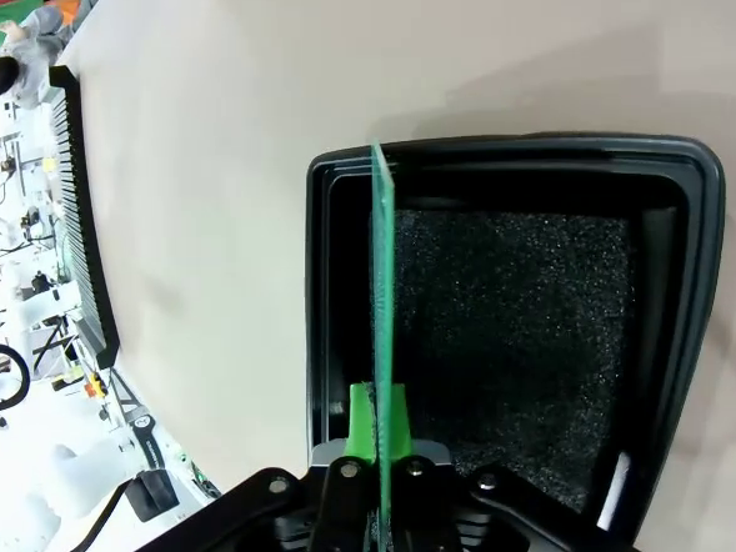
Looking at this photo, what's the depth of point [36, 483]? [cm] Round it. 67 centimeters from the camera.
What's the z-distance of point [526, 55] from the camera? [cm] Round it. Approximately 13 centimeters.
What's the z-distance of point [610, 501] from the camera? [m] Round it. 0.12 meters from the camera.
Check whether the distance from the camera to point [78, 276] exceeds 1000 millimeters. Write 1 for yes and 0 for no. 0
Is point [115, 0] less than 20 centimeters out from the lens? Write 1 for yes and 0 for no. 0
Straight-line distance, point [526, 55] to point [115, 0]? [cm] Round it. Close to 46 centimeters.
